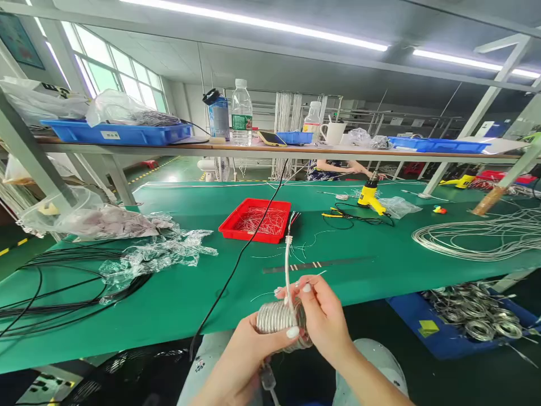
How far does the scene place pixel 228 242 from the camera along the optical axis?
704mm

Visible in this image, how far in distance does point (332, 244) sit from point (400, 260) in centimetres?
25.3

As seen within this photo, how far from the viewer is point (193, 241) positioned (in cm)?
69.2

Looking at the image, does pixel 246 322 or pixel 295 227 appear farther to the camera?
pixel 295 227

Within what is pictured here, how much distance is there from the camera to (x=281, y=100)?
2.196 metres

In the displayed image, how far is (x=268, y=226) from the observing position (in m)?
0.823

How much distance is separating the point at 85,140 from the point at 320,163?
143.4cm

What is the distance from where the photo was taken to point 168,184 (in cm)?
131.9

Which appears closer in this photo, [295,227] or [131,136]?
[131,136]

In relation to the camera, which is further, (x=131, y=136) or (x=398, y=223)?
(x=398, y=223)

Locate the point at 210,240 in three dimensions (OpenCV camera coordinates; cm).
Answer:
(-22.7, 18.9, 70.5)

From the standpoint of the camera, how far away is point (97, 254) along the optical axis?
650 mm

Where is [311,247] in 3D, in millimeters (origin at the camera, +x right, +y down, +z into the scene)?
(156, 223, 685)

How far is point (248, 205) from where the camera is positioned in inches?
38.88

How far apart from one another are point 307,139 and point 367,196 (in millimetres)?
630

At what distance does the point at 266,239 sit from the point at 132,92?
18.125 feet

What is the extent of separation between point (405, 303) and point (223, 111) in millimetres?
1623

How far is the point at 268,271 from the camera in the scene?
560 millimetres

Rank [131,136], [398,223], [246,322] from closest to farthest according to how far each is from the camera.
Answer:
[246,322], [131,136], [398,223]

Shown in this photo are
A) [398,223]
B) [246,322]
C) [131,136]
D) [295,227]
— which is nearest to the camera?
[246,322]

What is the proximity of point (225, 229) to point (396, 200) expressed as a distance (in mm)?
1110

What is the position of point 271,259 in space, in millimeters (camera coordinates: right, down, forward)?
(4, 246, 604)

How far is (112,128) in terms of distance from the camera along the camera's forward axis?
17.69 inches
